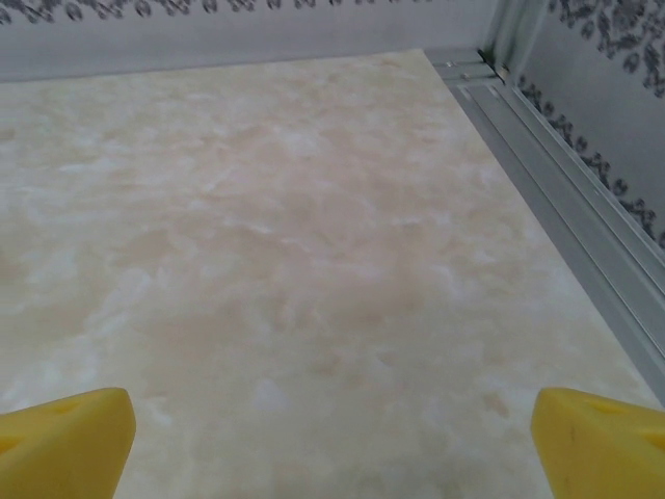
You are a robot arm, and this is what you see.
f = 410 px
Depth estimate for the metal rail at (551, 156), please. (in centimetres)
33.2

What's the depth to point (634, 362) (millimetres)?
216

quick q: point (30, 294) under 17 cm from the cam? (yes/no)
no

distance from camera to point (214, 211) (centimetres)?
26.4

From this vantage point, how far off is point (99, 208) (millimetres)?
261

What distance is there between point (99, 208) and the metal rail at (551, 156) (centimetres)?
34.0

